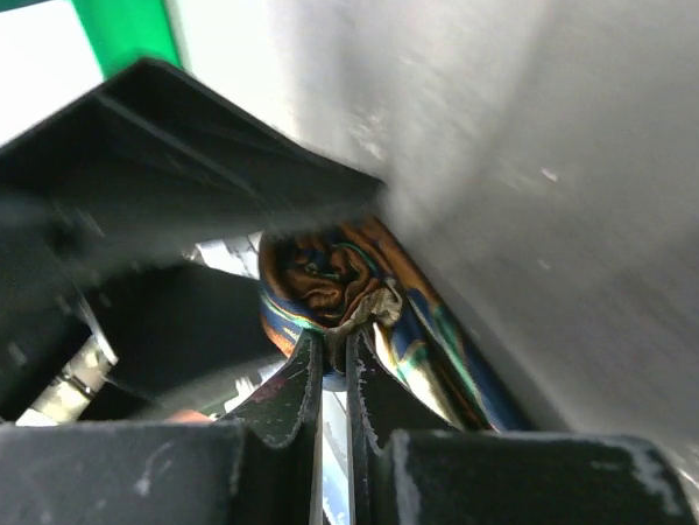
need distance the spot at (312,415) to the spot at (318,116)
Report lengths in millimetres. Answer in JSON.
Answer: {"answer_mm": 112}
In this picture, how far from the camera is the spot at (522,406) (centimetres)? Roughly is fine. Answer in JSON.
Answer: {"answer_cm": 11}
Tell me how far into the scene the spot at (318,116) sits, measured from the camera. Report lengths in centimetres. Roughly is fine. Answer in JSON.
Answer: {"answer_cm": 16}
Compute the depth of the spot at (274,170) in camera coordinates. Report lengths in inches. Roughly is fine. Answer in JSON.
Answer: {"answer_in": 5}
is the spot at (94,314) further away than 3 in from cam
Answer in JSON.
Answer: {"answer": true}
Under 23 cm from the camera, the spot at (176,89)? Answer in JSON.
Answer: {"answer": true}
